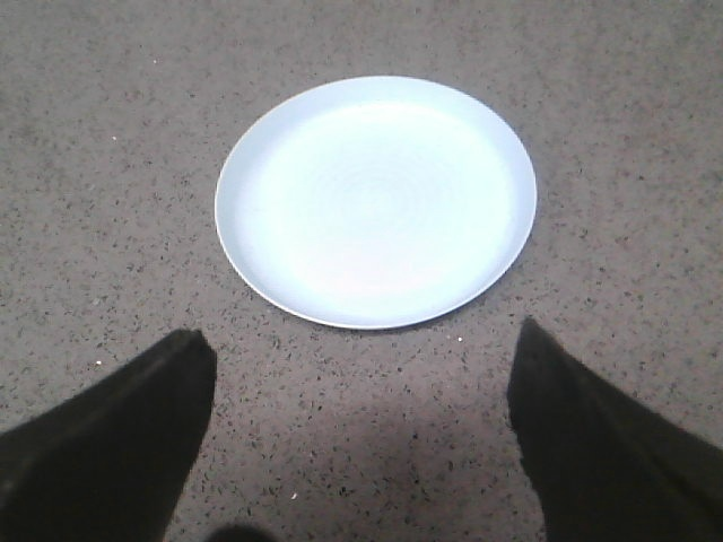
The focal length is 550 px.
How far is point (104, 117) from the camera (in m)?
0.405
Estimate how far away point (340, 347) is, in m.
0.290
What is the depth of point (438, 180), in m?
0.346
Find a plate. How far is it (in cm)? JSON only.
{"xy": [377, 197], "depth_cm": 34.3}
